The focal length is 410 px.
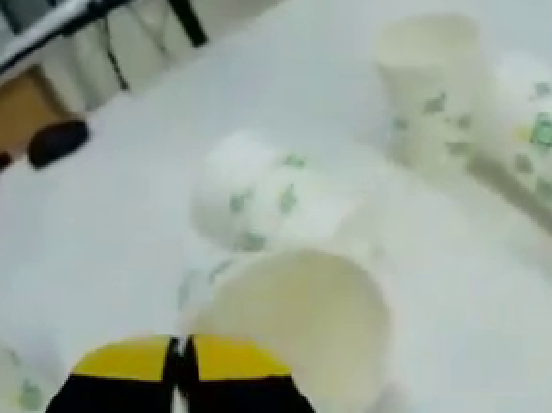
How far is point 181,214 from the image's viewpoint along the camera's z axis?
1.012 feet

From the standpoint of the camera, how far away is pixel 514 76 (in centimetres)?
18.5

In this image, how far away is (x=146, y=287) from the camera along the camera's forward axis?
0.259 m

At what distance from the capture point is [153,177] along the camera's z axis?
1.182ft

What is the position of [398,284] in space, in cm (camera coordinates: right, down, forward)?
(6.5, 4.1, 20.7)

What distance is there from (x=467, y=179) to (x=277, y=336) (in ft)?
0.577

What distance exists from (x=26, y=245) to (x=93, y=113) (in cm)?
27.8

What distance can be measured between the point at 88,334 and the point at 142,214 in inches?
4.57

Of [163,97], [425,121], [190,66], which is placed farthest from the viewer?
[190,66]

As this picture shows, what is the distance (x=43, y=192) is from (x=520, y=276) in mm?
457

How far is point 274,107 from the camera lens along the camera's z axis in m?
0.384

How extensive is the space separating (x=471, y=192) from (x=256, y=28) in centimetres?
46.4

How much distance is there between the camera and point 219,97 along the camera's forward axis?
441mm

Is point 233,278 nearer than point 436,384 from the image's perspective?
Yes

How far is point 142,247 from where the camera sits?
29.3 cm

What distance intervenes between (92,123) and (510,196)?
51.7 centimetres

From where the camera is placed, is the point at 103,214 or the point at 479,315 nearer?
the point at 479,315

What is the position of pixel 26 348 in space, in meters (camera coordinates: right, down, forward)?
(-0.168, 0.107, 0.241)

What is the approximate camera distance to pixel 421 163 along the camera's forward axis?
0.833 ft

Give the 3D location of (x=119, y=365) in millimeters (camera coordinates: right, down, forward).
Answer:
(-36, 41, 92)

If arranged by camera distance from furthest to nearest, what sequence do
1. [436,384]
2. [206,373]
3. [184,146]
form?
[184,146] → [436,384] → [206,373]

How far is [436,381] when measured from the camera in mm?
162

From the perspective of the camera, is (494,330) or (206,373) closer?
(206,373)
